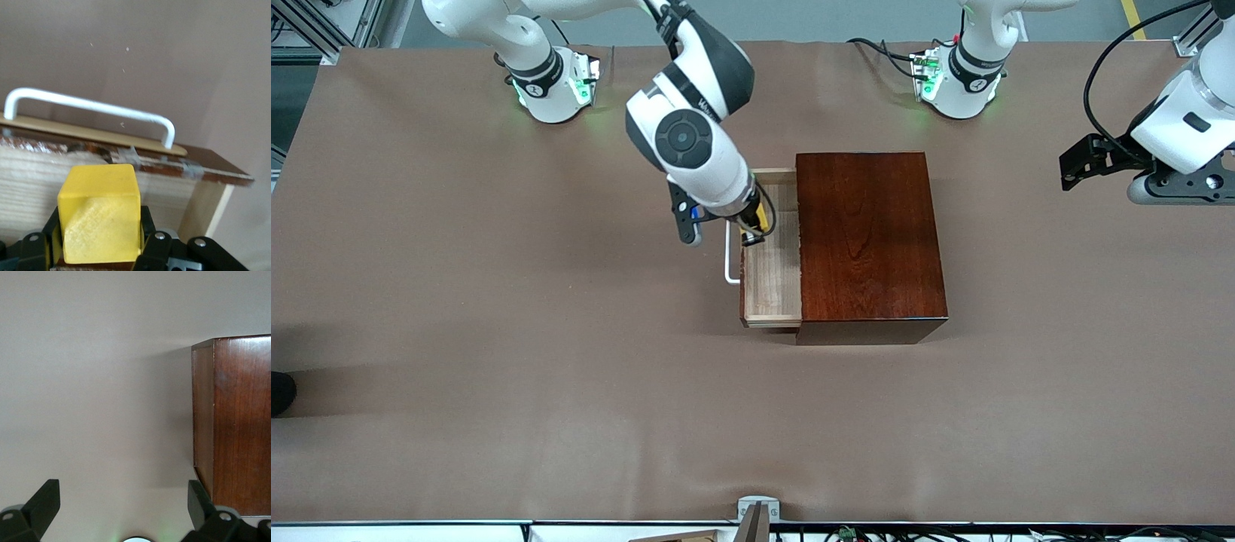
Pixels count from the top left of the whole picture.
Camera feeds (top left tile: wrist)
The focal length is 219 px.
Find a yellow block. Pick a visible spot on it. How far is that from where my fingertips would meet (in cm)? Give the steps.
Where the fingertips would meet: at (102, 216), depth: about 16.4 cm
Yellow block: at (99, 212), depth: about 13.6 cm
Ahead = object depth - fingertip depth = 13.6 - 16.4 = -2.8 cm
Right of the fingertips: about 0.0 cm
Down from the fingertips: about -1.3 cm
Total distance = sqrt(ahead^2 + right^2 + down^2) = sqrt((-2.8)^2 + 0.0^2 + (-1.3)^2) = 3.1 cm
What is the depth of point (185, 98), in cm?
37.0
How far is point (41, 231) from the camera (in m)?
0.12
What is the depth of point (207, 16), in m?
0.33
